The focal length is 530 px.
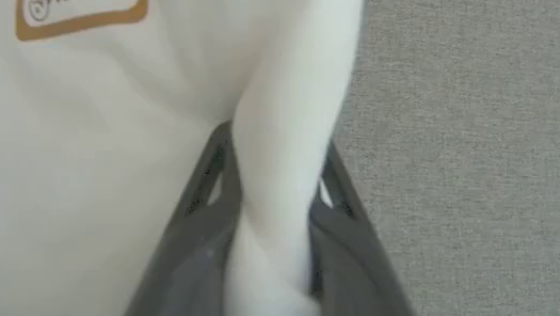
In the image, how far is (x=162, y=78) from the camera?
10.4cm

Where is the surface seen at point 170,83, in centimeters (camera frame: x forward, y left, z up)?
(10.4, 2.2, 1.5)

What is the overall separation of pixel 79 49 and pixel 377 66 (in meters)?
0.129

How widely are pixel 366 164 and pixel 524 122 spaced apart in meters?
0.081

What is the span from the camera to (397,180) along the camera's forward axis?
0.697 feet

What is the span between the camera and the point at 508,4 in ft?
0.788

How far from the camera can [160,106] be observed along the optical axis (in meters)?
0.107

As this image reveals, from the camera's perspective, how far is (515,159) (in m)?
0.232

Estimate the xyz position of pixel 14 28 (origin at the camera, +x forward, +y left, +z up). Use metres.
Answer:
(0.126, 0.067, 0.032)

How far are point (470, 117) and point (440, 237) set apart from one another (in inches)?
2.06

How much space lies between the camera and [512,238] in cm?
22.7

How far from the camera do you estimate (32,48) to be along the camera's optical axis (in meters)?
0.123

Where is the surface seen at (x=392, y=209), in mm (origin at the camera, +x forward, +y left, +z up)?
(210, -43, -19)

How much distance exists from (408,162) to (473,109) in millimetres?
41

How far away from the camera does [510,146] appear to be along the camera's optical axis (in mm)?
232

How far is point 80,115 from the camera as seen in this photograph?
0.391ft
